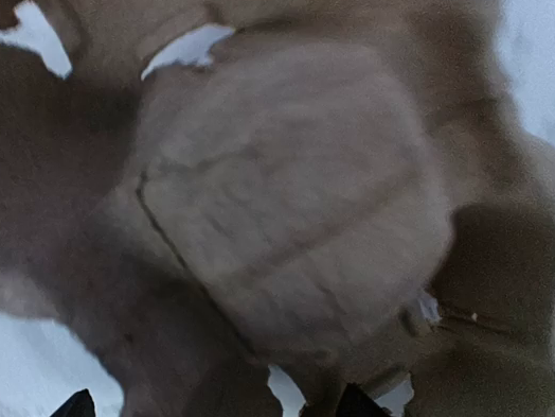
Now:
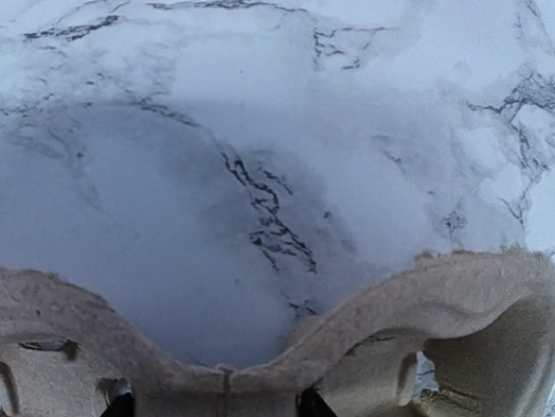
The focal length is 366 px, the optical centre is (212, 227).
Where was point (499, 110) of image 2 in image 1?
out of view
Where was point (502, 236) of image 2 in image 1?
out of view
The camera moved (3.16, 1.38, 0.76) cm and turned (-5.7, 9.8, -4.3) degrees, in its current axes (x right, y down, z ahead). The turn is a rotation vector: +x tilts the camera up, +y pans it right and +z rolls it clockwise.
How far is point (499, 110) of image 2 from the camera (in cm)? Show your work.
Same point in image 1: out of view, so can't triangulate
Depth: about 10.5 cm
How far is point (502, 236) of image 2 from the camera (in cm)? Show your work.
Same point in image 1: out of view, so can't triangulate
Depth: about 11.0 cm
